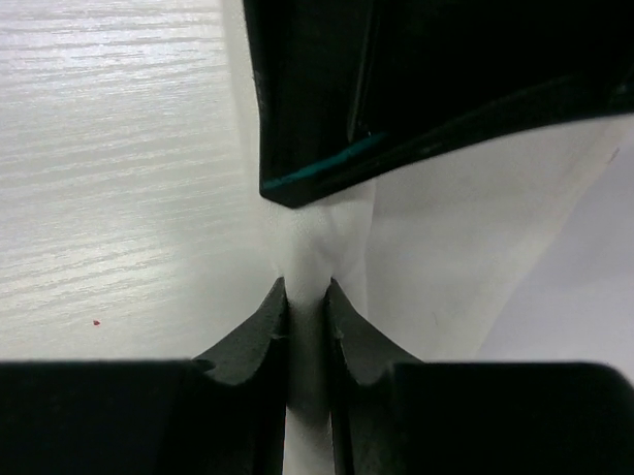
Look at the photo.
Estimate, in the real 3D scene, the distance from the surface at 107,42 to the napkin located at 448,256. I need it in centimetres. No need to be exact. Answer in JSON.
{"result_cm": 15}
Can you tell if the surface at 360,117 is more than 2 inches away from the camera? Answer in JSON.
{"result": true}
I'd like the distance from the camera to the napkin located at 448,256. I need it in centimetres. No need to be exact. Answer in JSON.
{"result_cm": 17}
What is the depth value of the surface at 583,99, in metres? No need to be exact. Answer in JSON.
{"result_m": 0.06}
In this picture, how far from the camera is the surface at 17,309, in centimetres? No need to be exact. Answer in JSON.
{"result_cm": 14}
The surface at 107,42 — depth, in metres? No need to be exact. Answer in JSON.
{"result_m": 0.13}
